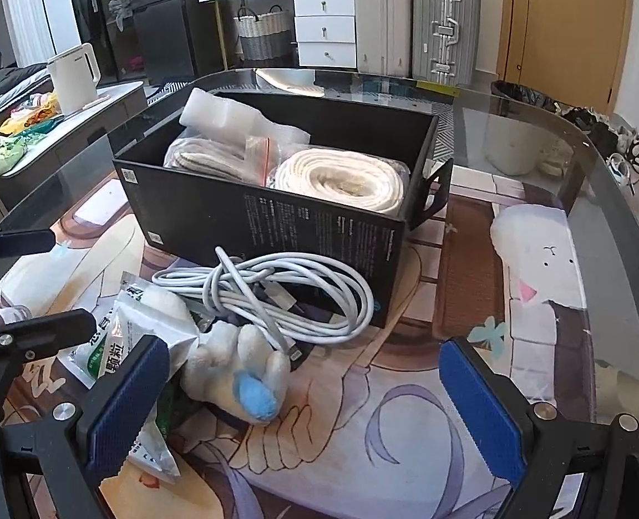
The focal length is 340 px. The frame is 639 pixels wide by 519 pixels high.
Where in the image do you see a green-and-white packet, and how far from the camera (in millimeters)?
(117,340), 134 millimeters

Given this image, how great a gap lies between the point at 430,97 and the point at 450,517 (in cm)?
51.2

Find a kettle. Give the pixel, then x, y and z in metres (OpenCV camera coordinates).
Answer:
(72, 80), at (-0.802, -0.582, 0.777)

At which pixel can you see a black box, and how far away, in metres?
[289, 218], 0.151 metres

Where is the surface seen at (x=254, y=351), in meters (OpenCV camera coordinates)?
(-0.025, 0.036, 0.129)

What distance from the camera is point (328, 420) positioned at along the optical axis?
0.145 m

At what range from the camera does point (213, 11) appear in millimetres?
1768

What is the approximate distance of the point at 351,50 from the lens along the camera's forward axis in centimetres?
162.6

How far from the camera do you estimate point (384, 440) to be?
13.7cm

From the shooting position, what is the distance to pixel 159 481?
0.120m

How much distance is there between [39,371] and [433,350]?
0.782ft

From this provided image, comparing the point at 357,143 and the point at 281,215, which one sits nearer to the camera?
the point at 281,215

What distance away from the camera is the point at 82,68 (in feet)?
2.587

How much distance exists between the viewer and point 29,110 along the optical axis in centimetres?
82.6

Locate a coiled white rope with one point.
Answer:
(339, 179)

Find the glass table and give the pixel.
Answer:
[622, 207]

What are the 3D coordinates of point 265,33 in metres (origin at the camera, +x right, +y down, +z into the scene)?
(-0.308, -1.348, 1.693)

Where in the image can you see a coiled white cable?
[272, 290]

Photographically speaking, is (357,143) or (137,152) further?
(357,143)

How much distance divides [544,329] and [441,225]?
4.11 inches

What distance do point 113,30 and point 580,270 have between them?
3.078 meters

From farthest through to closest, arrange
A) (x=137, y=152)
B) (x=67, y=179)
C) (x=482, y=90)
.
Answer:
1. (x=482, y=90)
2. (x=67, y=179)
3. (x=137, y=152)

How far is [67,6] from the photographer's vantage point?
5.526 ft
